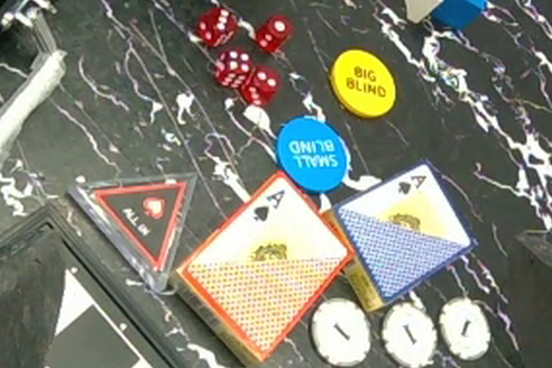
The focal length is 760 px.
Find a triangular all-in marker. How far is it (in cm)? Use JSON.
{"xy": [138, 212], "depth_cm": 40.2}
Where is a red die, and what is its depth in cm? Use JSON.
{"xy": [276, 30], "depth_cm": 48.8}
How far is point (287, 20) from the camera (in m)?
0.519
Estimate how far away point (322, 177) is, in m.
0.475
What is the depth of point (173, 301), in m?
0.402
